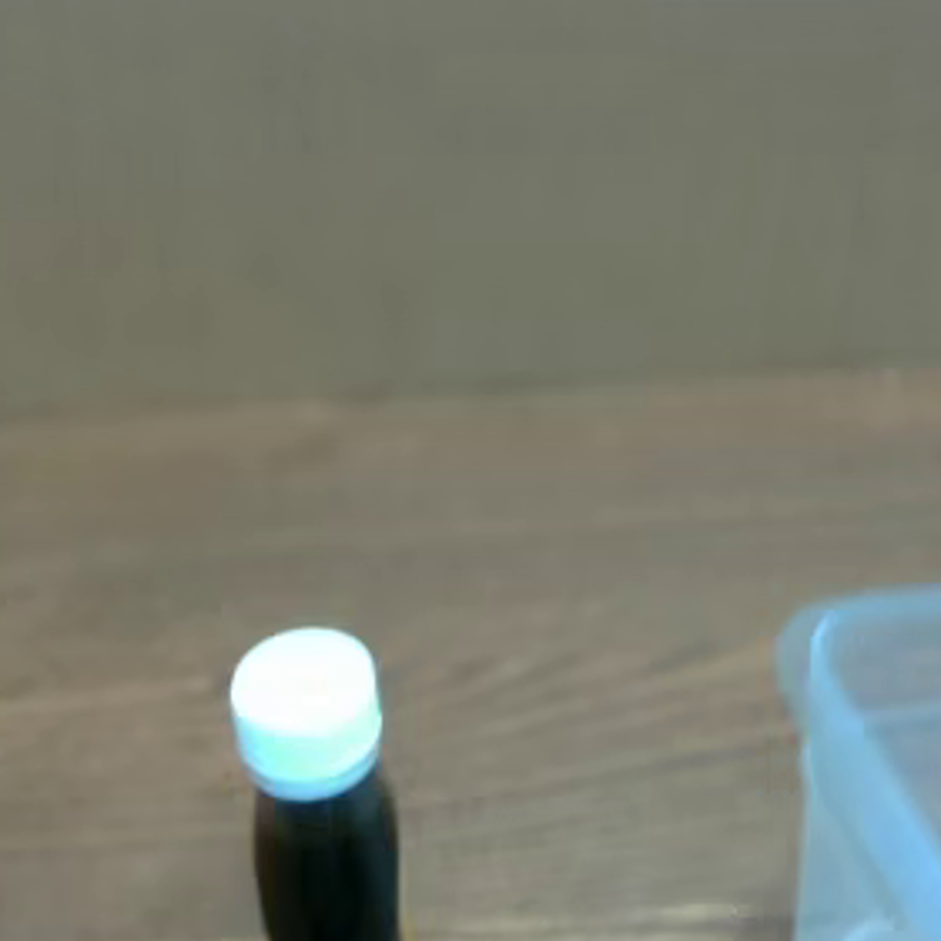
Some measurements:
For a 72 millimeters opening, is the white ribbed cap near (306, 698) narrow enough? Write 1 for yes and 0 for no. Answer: 1
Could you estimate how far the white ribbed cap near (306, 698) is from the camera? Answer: About 215 millimeters from the camera.
